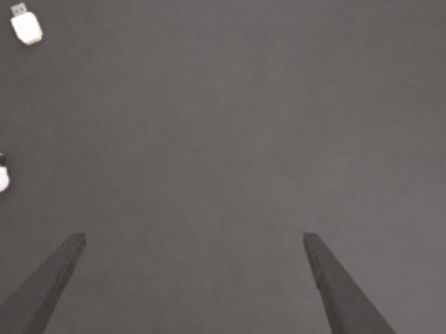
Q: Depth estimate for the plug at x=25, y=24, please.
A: Around 33.2 cm.
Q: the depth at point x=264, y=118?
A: Maybe 35.3 cm.
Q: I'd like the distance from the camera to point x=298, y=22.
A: Close to 35.4 cm.
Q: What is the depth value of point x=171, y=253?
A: The camera is 35.0 cm from point x=171, y=253.
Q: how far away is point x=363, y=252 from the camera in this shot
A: Point x=363, y=252 sits about 35.9 cm away.
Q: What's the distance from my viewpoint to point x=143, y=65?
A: About 34.7 cm.
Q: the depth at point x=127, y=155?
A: Somewhere near 34.7 cm.
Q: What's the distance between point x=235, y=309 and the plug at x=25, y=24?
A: Straight line: 32.7 cm.
